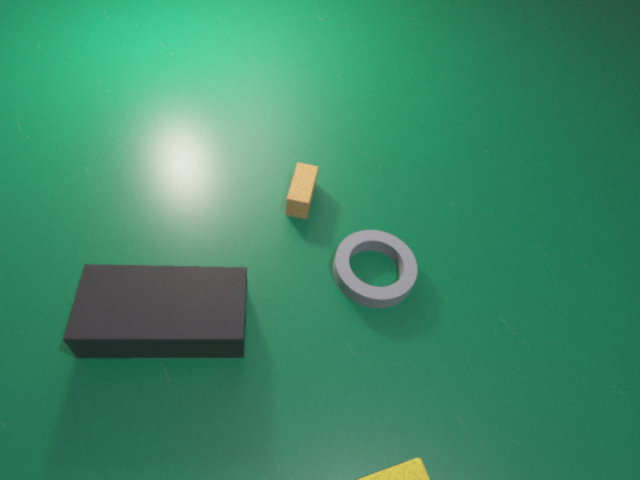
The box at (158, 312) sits 0.539 meters from the camera.
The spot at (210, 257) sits 0.653 meters from the camera.
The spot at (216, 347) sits 0.545 meters from the camera.
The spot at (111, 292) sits 0.547 meters from the camera.
